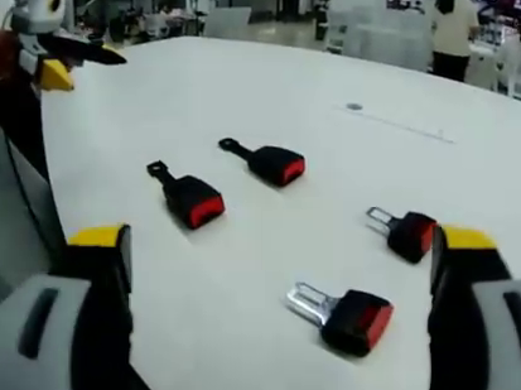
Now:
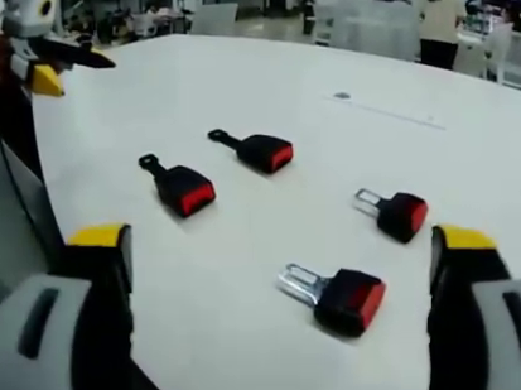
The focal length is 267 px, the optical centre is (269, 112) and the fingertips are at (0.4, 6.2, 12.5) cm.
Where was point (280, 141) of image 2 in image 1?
[292, 154]
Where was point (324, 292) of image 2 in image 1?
[333, 312]
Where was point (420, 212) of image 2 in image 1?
[430, 232]
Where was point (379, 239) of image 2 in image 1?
[388, 258]
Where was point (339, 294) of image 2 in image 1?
[347, 315]
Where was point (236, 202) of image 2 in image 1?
[246, 215]
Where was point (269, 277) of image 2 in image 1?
[277, 294]
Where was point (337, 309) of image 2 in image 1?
[344, 330]
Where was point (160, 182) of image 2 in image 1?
[169, 191]
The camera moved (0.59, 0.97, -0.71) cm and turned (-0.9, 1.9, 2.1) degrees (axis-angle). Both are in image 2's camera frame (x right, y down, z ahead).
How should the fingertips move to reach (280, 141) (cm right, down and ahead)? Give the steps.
In image 1: (292, 154)
Lens distortion: small
Corrected for the turn = (292, 154) rotated by (0.9, -1.9, -2.1) degrees = (284, 149)
Disparity in y = 149 - 141 = 8 px, too small to triangulate
Depth: about 37.1 cm
Right of the camera = (x - centre x) * depth / focal length = (280 - 269) * 37.1 / 267 = 1.5 cm
Down from the camera = (y - centre y) * depth / focal length = (141 - 112) * 37.1 / 267 = 4.0 cm
From the fingertips = (right, down, depth) - fingertips = (1.5, 4.0, 37.1) - (0.4, 6.2, 12.5) = (1.1, -2.2, 24.6) cm
Between the fingers? no
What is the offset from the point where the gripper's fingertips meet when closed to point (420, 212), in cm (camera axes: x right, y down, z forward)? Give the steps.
In image 1: (430, 232)
Lens distortion: too large to triangulate
Depth: about 23.5 cm
Right of the camera: about 15.9 cm
Down from the camera: about 10.6 cm
From the fingertips = (right, down, depth) - fingertips = (15.9, 10.6, 23.5) - (0.4, 6.2, 12.5) = (15.5, 4.4, 11.0) cm
Between the fingers? no
